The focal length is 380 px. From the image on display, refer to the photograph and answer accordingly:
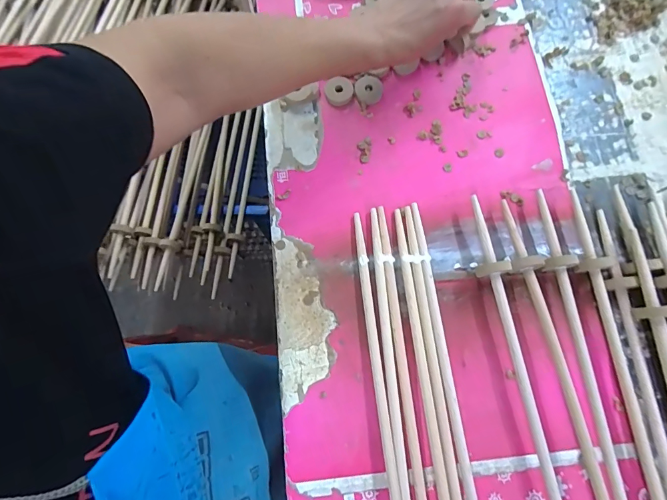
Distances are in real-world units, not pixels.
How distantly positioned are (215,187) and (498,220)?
0.492m

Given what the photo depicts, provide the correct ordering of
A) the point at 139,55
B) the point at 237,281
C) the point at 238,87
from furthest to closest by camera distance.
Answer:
the point at 237,281 > the point at 238,87 > the point at 139,55

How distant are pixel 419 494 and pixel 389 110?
417mm

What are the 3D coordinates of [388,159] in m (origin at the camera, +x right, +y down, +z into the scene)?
(0.066, -0.108, 0.450)

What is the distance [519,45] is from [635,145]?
18.5 centimetres

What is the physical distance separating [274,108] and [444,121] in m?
0.207

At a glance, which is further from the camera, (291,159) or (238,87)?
(291,159)

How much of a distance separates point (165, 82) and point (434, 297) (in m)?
0.312

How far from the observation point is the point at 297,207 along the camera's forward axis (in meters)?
0.434

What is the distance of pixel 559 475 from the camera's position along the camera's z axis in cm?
36.6

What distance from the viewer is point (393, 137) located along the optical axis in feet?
1.490

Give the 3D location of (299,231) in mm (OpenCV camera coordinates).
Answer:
(-39, -22, 428)

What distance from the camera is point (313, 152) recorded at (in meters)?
0.449

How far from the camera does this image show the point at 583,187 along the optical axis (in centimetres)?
44.0

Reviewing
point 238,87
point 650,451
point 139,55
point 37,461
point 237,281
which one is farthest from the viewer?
point 237,281

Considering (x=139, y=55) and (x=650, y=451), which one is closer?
(x=139, y=55)

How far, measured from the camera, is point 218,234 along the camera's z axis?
25.98 inches

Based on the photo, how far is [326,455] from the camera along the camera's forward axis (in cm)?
36.8

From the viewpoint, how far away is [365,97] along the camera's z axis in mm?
463

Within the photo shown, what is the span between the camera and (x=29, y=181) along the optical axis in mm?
181

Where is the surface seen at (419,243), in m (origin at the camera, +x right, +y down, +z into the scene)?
(0.094, -0.008, 0.414)

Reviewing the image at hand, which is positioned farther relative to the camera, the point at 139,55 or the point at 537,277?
the point at 537,277

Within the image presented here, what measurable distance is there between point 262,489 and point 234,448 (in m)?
0.048
